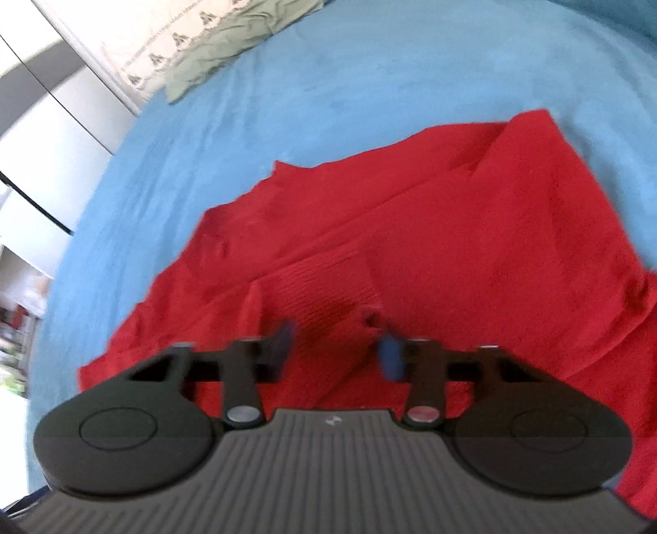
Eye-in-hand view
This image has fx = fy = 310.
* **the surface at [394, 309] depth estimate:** 16 cm
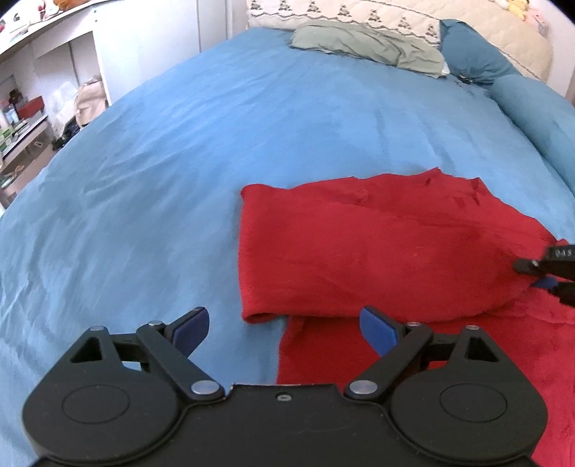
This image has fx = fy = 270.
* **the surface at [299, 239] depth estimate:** 25 cm
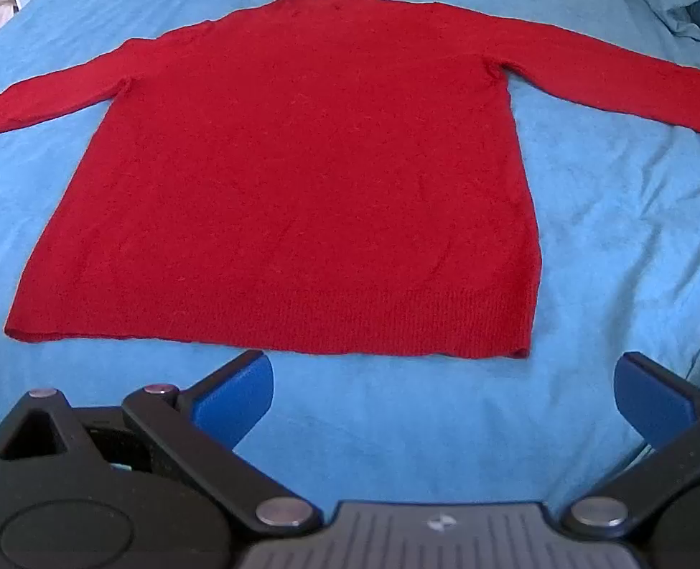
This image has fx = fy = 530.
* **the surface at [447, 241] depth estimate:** 39 cm
